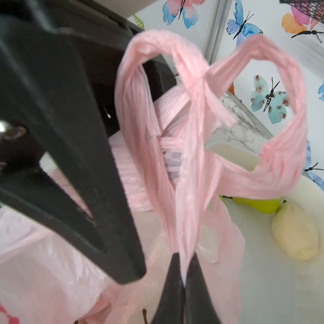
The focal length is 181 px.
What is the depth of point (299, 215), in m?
0.299
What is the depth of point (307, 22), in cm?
38.5
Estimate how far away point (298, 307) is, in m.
0.285
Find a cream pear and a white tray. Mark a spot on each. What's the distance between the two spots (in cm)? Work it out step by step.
Cream pear: pixel (294, 235), depth ≈ 28.6 cm
White tray: pixel (284, 280), depth ≈ 30.4 cm
Gap in the image plane ≈ 7.7 cm
Depth gap = 30.4 - 28.6 = 1.8 cm
Straight-line distance = sqrt(gap in the image plane^2 + depth gap^2) = sqrt(7.7^2 + 1.8^2) = 7.9 cm
